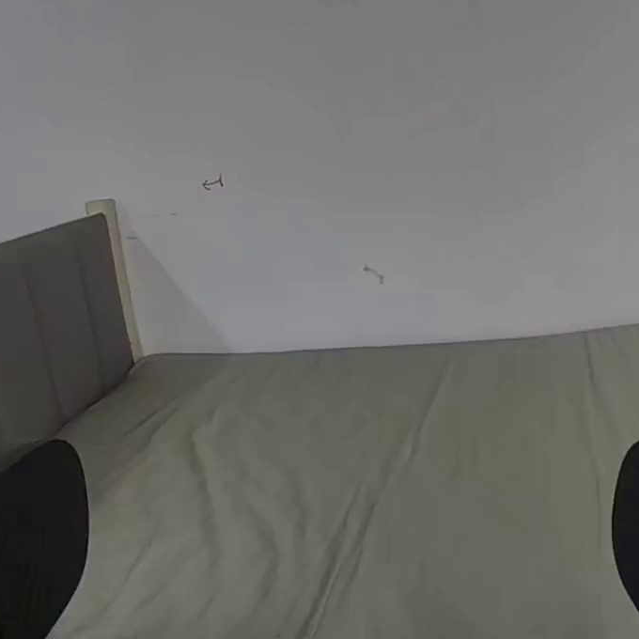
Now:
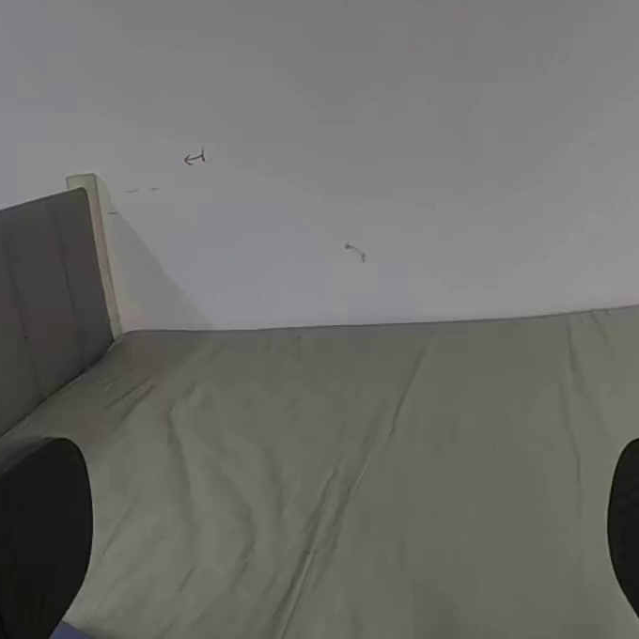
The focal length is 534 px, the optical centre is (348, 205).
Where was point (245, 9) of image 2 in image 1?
[260, 35]
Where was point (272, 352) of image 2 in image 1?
[292, 375]
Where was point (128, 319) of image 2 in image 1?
[149, 343]
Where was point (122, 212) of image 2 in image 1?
[141, 237]
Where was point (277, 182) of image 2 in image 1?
[295, 206]
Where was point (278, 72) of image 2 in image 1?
[294, 97]
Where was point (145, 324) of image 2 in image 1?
[166, 348]
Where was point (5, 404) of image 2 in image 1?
[27, 428]
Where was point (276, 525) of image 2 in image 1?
[298, 547]
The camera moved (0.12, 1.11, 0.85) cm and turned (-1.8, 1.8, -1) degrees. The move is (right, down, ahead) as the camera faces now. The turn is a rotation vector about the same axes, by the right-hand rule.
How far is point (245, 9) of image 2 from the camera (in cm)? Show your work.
In image 1: (260, 35)
Lens distortion: too large to triangulate
Depth by eye ≈ 105.4 cm
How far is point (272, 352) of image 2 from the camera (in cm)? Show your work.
In image 1: (292, 375)
Lens distortion: small
Corrected for the turn = (292, 375) rotated by (1.8, -1.8, 1) degrees = (273, 356)
Parallax in y = 356 - 352 = 4 px, too small to triangulate
Depth by eye ≈ 103.1 cm
